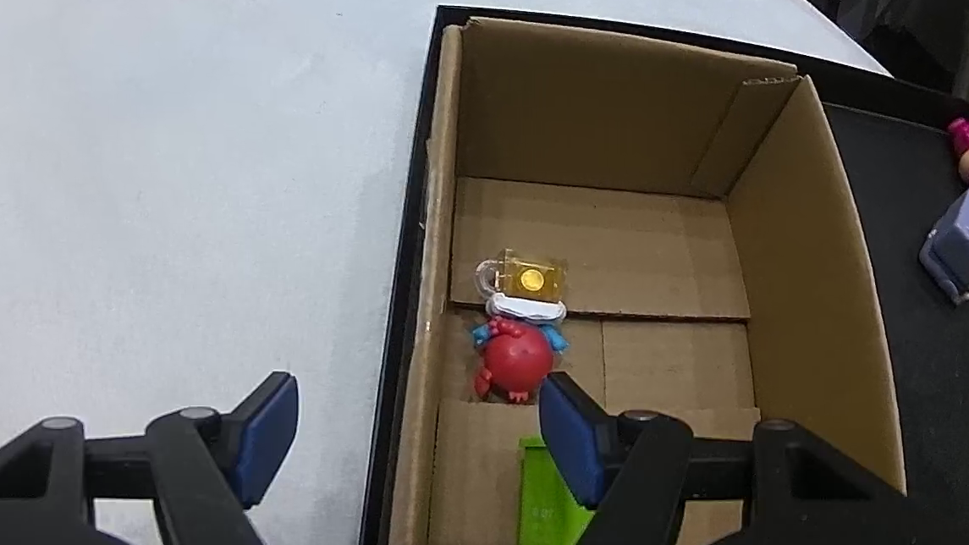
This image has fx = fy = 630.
<question>For my lab report, what is the width of the red toy near (514, 360)? A rough figure will do.</question>
<answer>Width-wise, the red toy near (514, 360) comes in at 1 inch.</answer>
<question>distance camera the cardboard box near (683, 177)
A rough figure will do.</question>
<answer>The range from the camera to the cardboard box near (683, 177) is 11 inches.</answer>
<question>I want to know how far the red toy near (514, 360) is from the camera. A rough figure will do.</question>
<answer>As far as I can tell, the red toy near (514, 360) is 9 inches from the camera.</answer>
